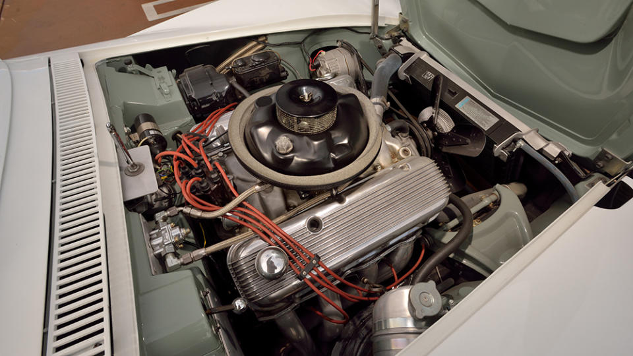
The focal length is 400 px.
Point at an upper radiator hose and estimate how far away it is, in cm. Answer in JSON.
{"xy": [384, 82], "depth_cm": 127.7}
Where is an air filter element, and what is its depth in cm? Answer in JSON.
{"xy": [306, 135], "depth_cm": 93.1}
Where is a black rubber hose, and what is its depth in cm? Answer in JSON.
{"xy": [450, 244], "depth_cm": 101.8}
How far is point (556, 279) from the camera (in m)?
0.80
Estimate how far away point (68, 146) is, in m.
0.94
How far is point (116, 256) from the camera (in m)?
0.79
